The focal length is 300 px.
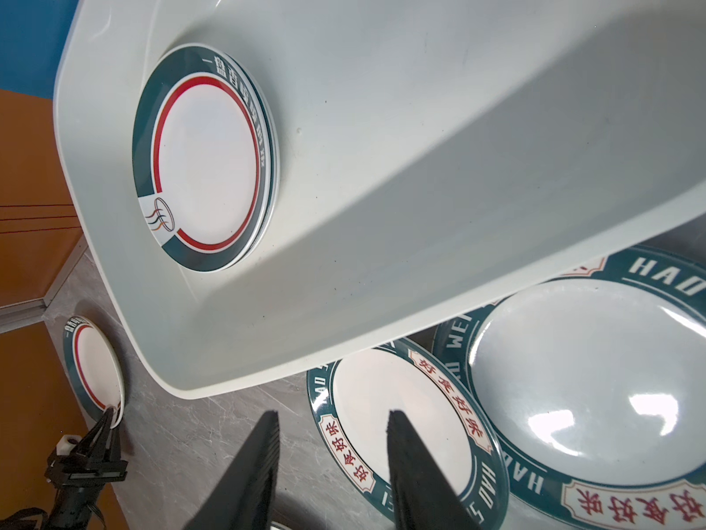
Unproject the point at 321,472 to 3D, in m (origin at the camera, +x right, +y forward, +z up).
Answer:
(-0.036, 0.337, -0.216)

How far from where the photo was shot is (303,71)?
9.74 inches

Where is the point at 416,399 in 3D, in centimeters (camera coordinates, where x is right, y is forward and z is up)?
(5.0, 24.8, -10.1)

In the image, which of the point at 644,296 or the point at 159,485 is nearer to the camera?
the point at 644,296

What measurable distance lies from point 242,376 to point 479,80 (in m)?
0.26

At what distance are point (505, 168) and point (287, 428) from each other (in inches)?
13.00

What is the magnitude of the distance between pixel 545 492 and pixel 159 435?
544 mm

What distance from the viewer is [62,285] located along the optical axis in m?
0.55

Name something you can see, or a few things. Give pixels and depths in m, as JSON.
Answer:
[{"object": "plastic bin", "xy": [423, 183], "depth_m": 0.226}, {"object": "like plate", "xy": [208, 156], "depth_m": 0.288}]

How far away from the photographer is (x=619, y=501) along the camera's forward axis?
208 millimetres

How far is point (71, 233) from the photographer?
507mm

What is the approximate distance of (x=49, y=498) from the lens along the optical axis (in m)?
0.56

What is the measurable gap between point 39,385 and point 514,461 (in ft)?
2.92

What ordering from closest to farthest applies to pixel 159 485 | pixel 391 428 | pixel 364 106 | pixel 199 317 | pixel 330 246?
pixel 391 428 < pixel 364 106 < pixel 330 246 < pixel 199 317 < pixel 159 485

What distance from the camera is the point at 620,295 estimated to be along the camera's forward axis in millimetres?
189

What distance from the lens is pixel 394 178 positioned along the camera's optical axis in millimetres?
234

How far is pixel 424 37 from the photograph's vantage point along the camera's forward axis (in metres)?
0.20

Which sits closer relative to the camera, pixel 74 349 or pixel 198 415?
pixel 198 415
